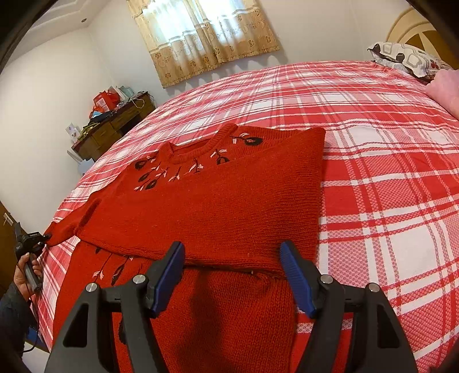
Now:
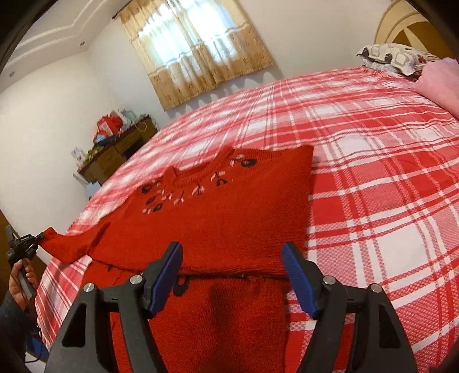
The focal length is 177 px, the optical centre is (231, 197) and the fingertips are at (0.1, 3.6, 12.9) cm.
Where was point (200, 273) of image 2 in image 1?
[200, 264]
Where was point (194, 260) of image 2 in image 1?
[192, 249]
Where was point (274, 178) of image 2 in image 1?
[283, 159]
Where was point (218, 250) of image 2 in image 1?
[220, 236]
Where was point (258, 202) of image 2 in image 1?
[264, 185]
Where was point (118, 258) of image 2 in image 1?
[107, 239]
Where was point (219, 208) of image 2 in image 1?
[220, 189]
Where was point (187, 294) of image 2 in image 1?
[184, 286]
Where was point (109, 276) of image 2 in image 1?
[97, 258]
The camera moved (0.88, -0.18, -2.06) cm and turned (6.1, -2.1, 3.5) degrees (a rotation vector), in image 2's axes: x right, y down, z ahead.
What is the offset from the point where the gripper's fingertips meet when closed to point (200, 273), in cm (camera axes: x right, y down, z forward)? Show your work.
Match in image 1: (200, 264)
Lens distortion: too large to triangulate
Estimated depth ≈ 14.1 cm
Right of the camera ≈ -2.6 cm
Down from the camera ≈ 6.5 cm
Offset = (right, down, depth) - fingertips = (-2.6, 6.5, 14.1) - (0.1, 3.6, 12.9) = (-2.7, 2.9, 1.2) cm
Between the fingers? no
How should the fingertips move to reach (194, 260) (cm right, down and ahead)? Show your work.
Match in image 1: (192, 249)
Lens distortion: too large to triangulate
Estimated depth ≈ 15.0 cm
Right of the camera ≈ -3.3 cm
Down from the camera ≈ 5.7 cm
Offset = (right, down, depth) - fingertips = (-3.3, 5.7, 15.0) - (0.1, 3.6, 12.9) = (-3.4, 2.1, 2.1) cm
Between the fingers? no
